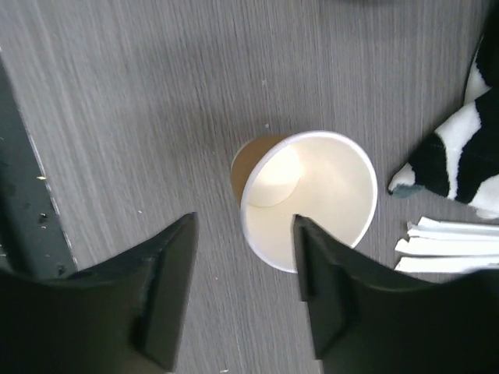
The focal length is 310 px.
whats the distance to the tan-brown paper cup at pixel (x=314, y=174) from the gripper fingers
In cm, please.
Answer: 11.3 cm
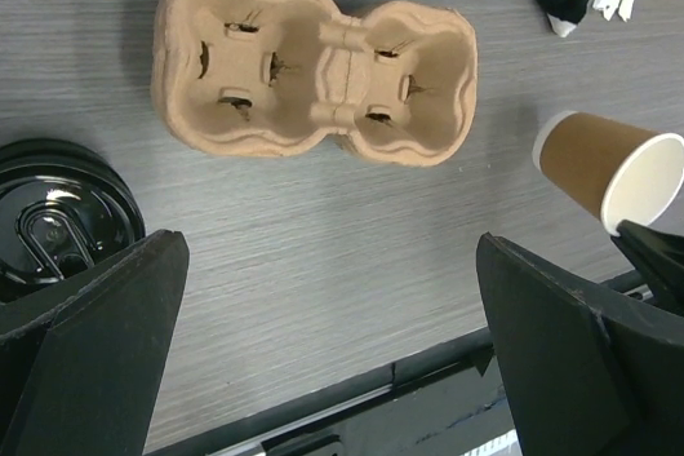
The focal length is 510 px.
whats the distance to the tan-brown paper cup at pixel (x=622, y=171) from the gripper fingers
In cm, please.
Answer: 30.3 cm
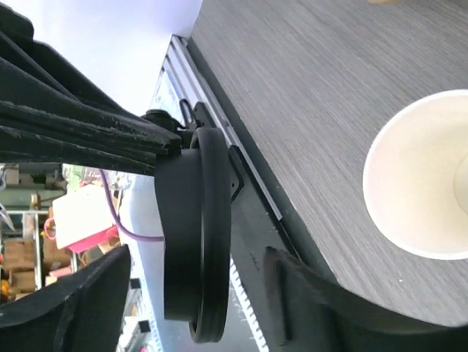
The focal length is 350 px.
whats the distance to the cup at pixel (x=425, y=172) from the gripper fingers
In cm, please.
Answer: 17.8 cm
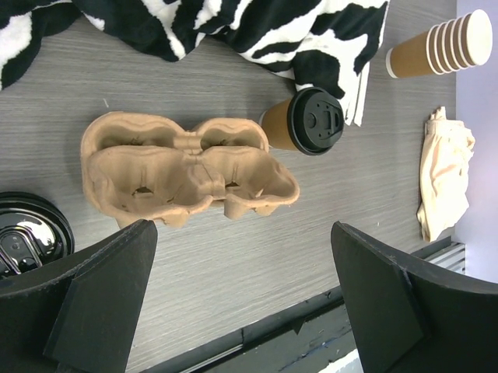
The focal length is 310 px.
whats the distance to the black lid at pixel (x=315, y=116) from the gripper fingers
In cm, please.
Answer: 27.3 cm
